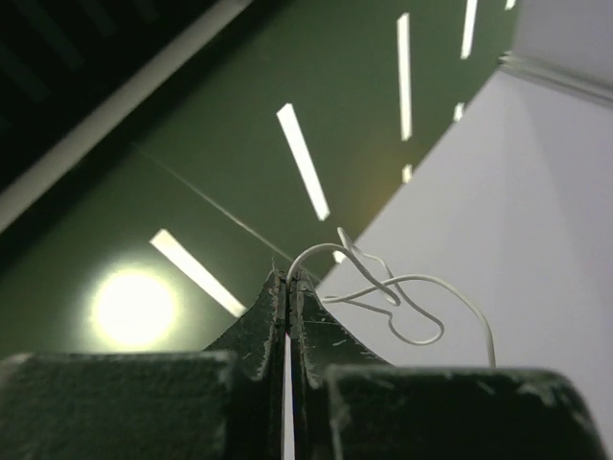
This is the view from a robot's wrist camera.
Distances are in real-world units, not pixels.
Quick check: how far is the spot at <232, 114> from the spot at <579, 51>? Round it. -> approximately 34 in
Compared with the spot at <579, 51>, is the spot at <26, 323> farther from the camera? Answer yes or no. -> yes
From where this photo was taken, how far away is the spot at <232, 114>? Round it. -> approximately 48 in
